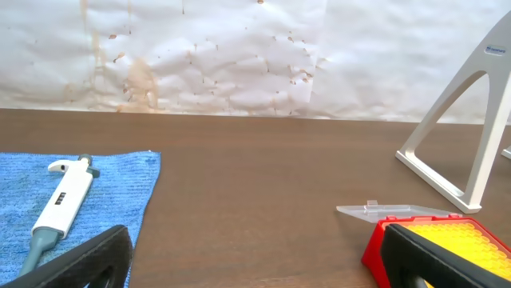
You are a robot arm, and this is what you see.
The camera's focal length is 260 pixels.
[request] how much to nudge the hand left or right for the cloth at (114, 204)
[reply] left: 18.9cm
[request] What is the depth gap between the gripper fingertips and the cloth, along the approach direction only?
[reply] 18.3cm
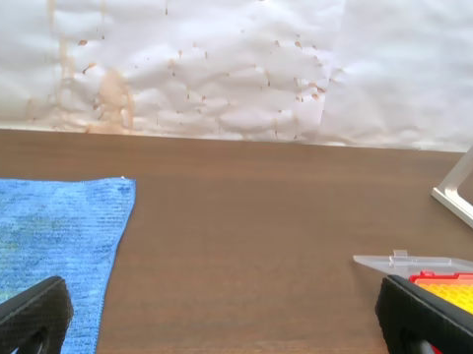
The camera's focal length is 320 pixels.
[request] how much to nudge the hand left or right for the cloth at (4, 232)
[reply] left: 24.6cm
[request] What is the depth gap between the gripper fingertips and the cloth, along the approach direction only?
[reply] 19.8cm
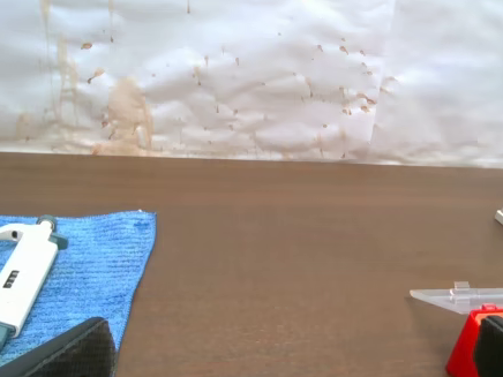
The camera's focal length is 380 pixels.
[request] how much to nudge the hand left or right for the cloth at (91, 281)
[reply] left: 19.1cm
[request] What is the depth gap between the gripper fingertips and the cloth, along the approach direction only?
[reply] 19.1cm
